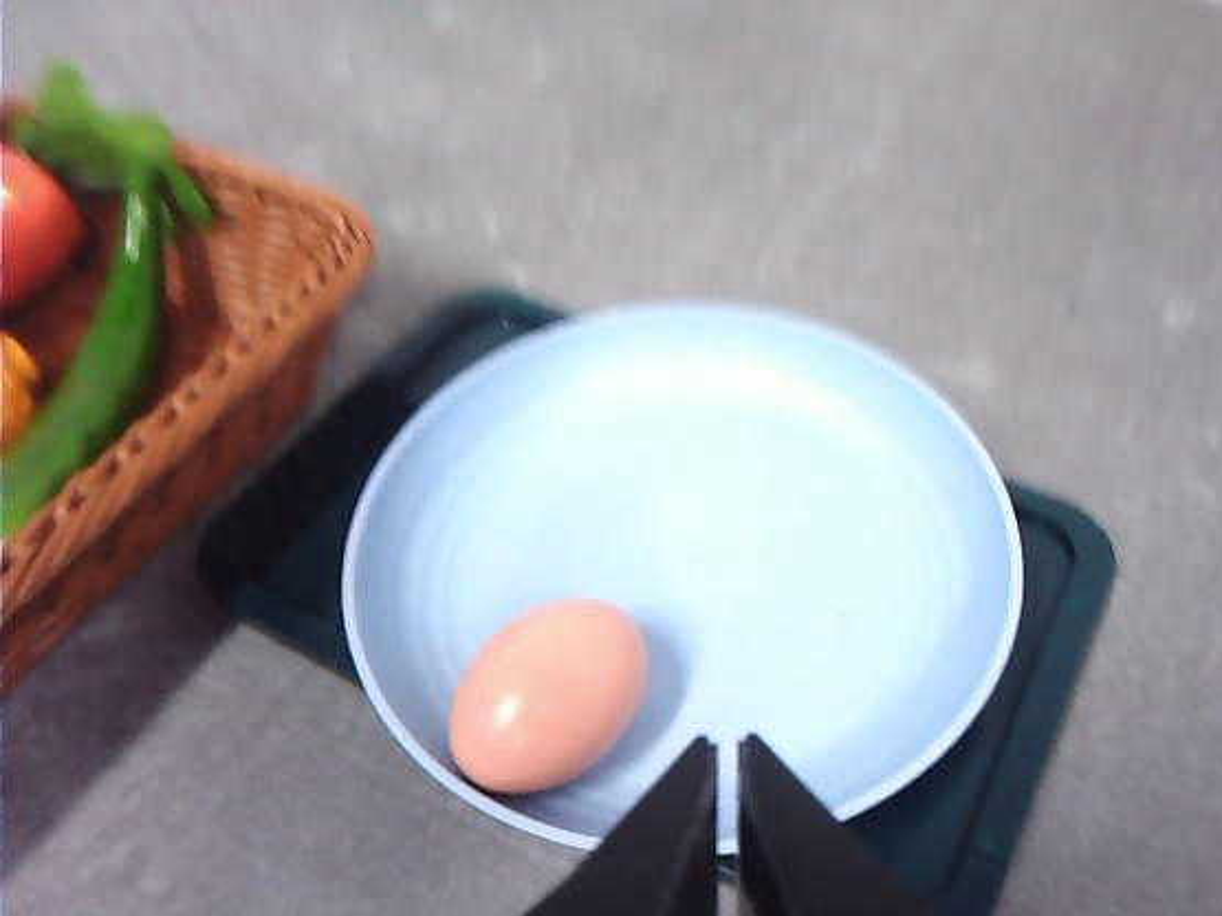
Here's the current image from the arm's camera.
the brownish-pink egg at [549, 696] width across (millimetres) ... 59
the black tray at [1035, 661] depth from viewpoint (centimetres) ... 29.9
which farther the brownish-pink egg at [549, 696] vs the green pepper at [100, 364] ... green pepper
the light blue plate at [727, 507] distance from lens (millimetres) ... 332
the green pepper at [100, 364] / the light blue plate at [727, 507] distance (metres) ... 0.212
